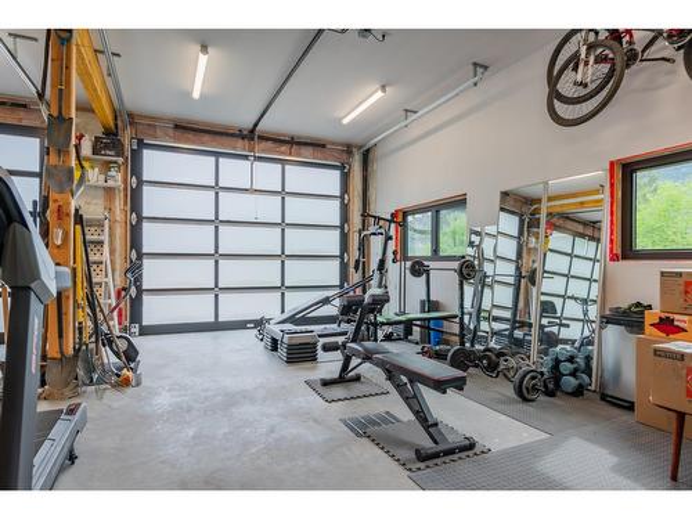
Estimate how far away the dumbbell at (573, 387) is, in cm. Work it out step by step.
Edge pixels: (560, 386), (582, 386)
Physical span ≈ 20.1 cm
Apparent span = 582 − 560 = 22 px
Focal length ≈ 390 px
Distance from the camera = focal length × physical span ÷ apparent span = 390 × 20.1 ÷ 22 = 356.3 cm
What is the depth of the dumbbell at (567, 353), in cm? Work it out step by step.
Edge pixels: (557, 352), (578, 352)
Physical span ≈ 19.5 cm
Apparent span = 578 − 557 = 21 px
Distance from the camera = focal length × physical span ÷ apparent span = 390 × 19.5 ÷ 21 = 362.1 cm
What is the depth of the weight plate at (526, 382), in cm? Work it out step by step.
Edge pixels: (527, 367), (527, 402)
Physical span ≈ 30.9 cm
Apparent span = 402 − 367 = 35 px
Distance from the camera = focal length × physical span ÷ apparent span = 390 × 30.9 ÷ 35 = 344.3 cm
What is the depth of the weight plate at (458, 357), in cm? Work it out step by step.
Edge pixels: (462, 346), (462, 371)
Physical span ≈ 26.9 cm
Apparent span = 371 − 346 = 25 px
Distance from the camera = focal length × physical span ÷ apparent span = 390 × 26.9 ÷ 25 = 419.6 cm
